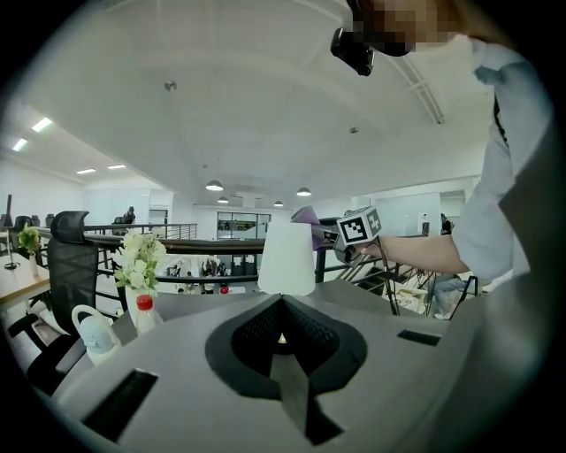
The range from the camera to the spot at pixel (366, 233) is 25.1 centimeters.
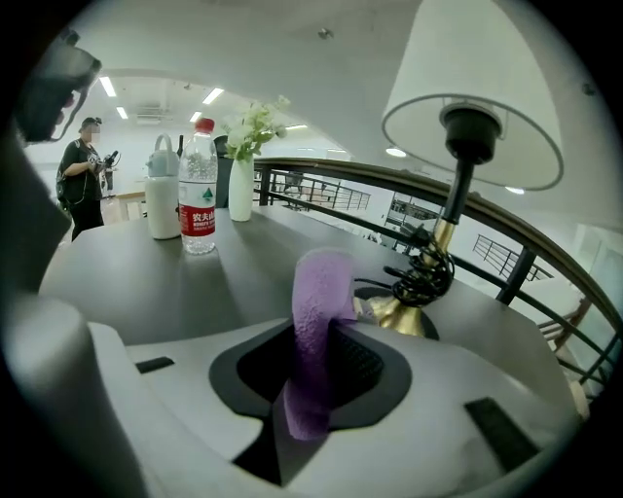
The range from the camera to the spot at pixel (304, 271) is 10.3 centimeters.
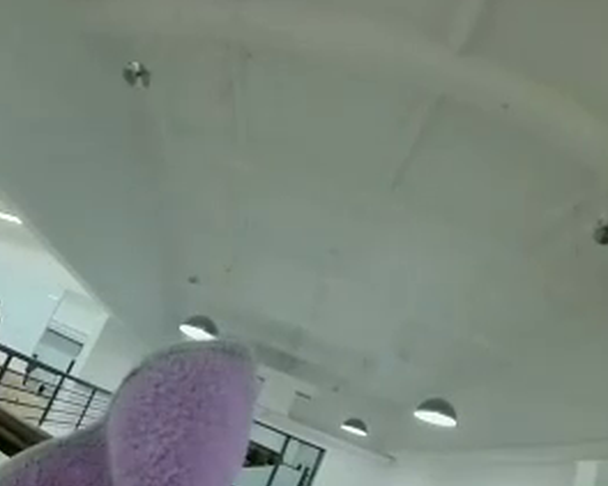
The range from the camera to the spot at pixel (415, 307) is 426.5 centimeters.
